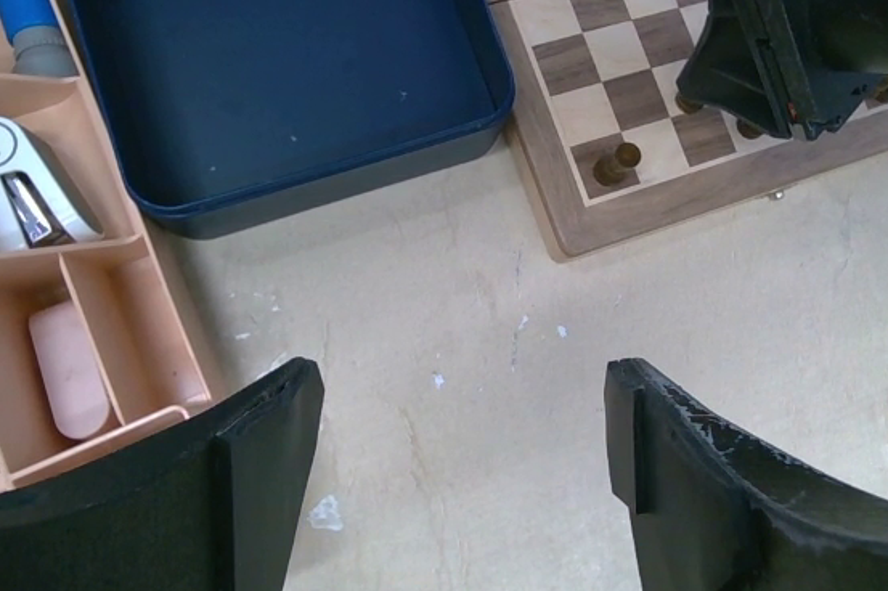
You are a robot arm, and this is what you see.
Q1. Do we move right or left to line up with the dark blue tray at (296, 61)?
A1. left

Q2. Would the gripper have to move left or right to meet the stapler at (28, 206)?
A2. left

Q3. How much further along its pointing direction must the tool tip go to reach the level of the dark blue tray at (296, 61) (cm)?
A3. around 24.8 centimeters

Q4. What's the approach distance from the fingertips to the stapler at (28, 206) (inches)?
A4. around 5.1 inches

